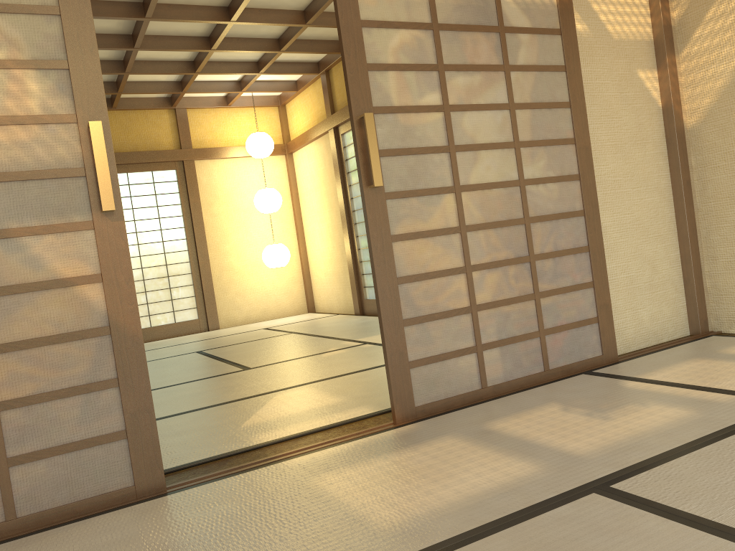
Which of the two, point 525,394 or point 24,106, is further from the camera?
point 525,394

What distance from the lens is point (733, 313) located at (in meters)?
3.53

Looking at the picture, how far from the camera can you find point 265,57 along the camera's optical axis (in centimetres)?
694

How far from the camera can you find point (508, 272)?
9.70 feet

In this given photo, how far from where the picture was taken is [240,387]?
3.96 m

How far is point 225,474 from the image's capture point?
231 centimetres

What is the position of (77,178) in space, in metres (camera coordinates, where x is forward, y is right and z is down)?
(2.14, -0.97, -0.33)

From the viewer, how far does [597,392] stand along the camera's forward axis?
2.69 metres

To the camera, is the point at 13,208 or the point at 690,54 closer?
the point at 13,208

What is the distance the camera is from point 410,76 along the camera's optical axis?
275 cm

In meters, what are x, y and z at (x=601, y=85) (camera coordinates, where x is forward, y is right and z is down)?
(3.41, 1.25, -1.02)

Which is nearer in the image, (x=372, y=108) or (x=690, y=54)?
(x=372, y=108)

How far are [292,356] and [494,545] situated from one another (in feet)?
11.7

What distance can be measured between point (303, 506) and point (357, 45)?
180cm

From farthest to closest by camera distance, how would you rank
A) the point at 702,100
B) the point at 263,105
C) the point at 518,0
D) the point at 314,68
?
1. the point at 263,105
2. the point at 314,68
3. the point at 702,100
4. the point at 518,0

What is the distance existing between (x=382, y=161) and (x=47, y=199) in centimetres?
128

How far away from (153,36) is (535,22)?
4185 millimetres

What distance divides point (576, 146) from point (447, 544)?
2245 mm

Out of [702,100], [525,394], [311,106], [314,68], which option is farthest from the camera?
[311,106]

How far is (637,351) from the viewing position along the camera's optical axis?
133 inches

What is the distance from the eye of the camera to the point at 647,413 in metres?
2.32

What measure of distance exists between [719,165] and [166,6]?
439cm

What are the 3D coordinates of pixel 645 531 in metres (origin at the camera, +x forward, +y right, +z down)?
(1.46, 0.64, 0.59)
